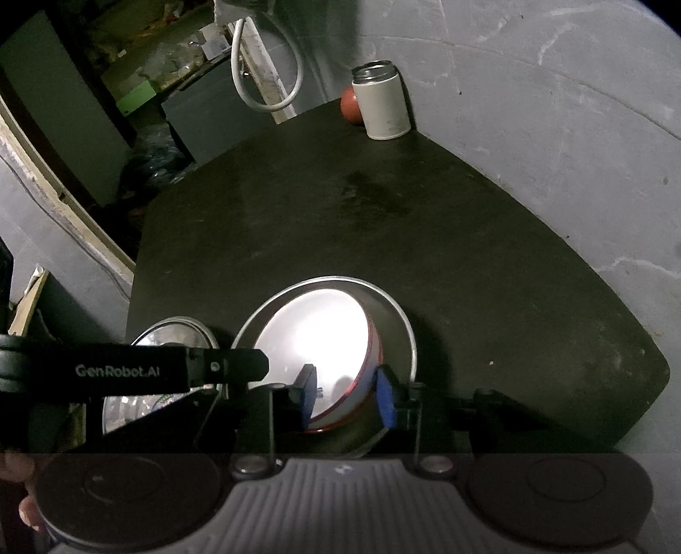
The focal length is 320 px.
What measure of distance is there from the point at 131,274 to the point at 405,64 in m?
1.058

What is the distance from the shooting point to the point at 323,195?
0.364 meters

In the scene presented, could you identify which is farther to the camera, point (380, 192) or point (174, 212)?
point (174, 212)

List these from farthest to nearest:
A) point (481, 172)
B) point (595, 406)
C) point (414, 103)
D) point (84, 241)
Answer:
point (84, 241), point (414, 103), point (481, 172), point (595, 406)

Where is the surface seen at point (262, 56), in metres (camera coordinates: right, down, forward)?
(-0.217, -0.626, 0.628)

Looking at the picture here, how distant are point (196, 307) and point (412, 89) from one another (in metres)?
0.383

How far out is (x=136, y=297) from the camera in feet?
1.249

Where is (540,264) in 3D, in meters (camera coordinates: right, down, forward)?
(0.163, -0.026, 0.227)

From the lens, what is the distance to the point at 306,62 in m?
0.633

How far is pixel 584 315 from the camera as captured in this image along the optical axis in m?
0.190

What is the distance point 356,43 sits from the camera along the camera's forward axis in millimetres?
389

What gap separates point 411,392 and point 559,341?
0.526 ft

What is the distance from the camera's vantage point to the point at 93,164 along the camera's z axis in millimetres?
1244

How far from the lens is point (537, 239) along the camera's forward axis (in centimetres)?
24.0

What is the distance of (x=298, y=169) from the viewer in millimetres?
420

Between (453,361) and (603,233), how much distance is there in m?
0.161

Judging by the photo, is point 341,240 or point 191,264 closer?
point 341,240

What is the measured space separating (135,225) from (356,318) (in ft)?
6.042

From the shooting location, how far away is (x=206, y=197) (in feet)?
1.542

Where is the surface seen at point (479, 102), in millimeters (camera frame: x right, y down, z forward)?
(131, -189, 246)

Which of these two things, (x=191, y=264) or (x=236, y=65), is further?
(x=236, y=65)

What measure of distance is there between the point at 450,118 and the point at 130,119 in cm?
202.7

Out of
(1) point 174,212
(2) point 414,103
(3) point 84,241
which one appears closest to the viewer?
(2) point 414,103
